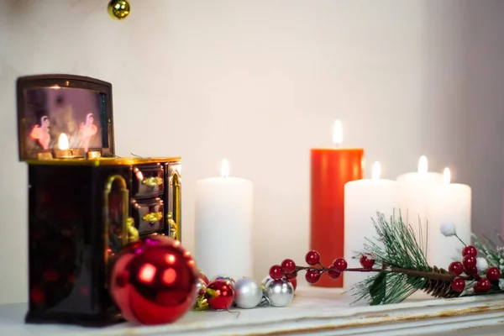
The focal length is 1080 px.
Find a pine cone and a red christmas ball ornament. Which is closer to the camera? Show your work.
Pine cone: pixel (440, 285), depth ≈ 117.4 cm
Red christmas ball ornament: pixel (154, 280), depth ≈ 100.7 cm
Depths: 100.7 < 117.4
Closer: red christmas ball ornament
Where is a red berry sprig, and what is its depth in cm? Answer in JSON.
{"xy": [369, 264], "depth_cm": 114.7}
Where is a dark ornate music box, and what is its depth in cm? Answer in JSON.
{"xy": [84, 197], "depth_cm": 103.0}
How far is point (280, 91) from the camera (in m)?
1.385
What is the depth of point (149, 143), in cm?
129.2
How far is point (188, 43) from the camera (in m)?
1.315
